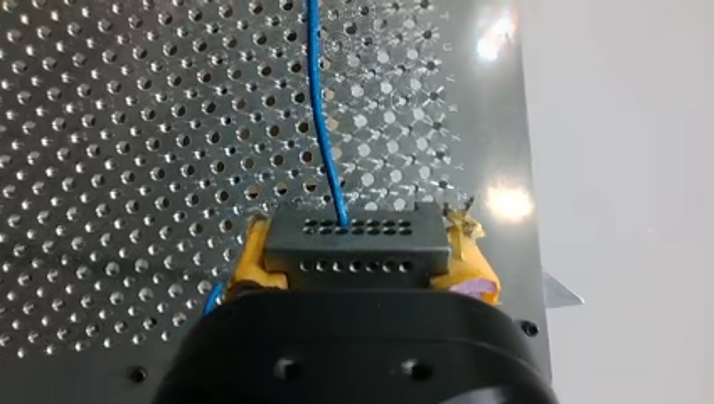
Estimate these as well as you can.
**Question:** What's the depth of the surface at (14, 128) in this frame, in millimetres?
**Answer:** 359 mm

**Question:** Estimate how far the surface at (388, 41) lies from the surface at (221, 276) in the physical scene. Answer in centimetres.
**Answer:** 21 cm

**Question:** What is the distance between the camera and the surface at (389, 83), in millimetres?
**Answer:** 361 mm

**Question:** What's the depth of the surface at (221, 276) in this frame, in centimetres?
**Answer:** 37 cm

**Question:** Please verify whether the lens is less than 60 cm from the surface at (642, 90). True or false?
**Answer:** True

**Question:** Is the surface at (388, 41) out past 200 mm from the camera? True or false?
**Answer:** True

